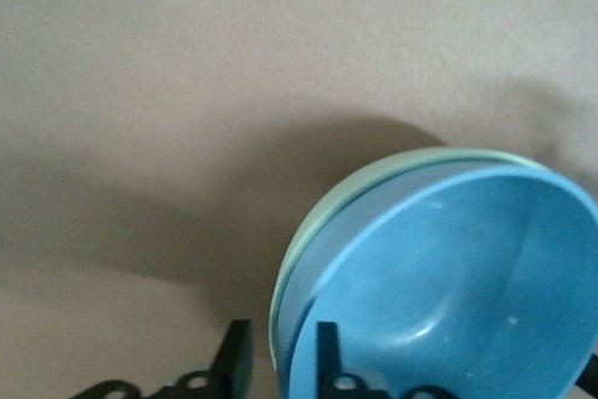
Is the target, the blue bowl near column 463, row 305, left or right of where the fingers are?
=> Right
